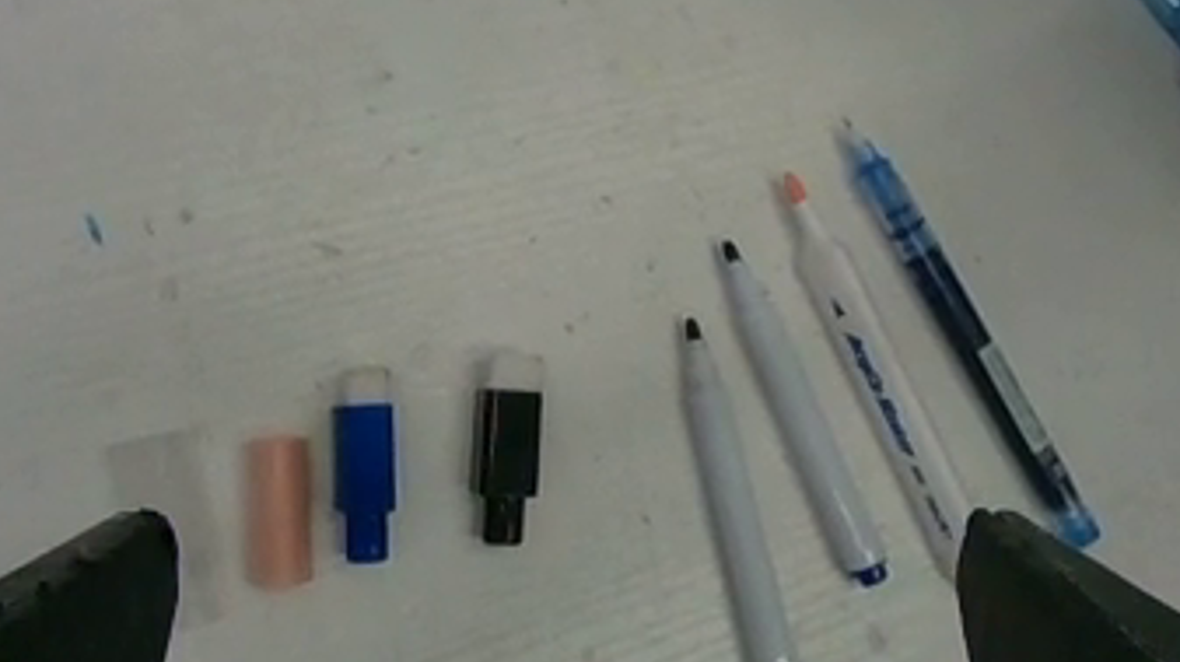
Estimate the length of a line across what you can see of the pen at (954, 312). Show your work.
Real span ≈ 12.1 cm
Edge pixels: (845, 124), (1089, 545)
Span in the image = sqrt((1089 - 845)^2 + (545 - 124)^2) = 487 px
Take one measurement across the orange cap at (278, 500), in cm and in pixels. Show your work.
Real span ≈ 3.1 cm
Edge pixels: (278, 436), (278, 586)
Span in the image = 586 - 436 = 150 px
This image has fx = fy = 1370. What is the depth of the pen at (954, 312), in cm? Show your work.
Distance = focal length * real span / span in the image = 1370 * 12.1 / 487 = 34.0 cm
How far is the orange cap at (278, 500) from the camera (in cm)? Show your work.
Distance = focal length * real span / span in the image = 1370 * 3.1 / 150 = 28.3 cm
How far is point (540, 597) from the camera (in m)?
0.302
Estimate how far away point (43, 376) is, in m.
0.274
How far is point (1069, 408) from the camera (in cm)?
35.0
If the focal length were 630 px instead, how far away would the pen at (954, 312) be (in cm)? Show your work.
Distance = focal length * real span / span in the image = 630 * 12.1 / 487 = 15.7 cm
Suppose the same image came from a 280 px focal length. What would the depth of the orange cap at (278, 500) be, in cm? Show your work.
Distance = focal length * real span / span in the image = 280 * 3.1 / 150 = 5.8 cm
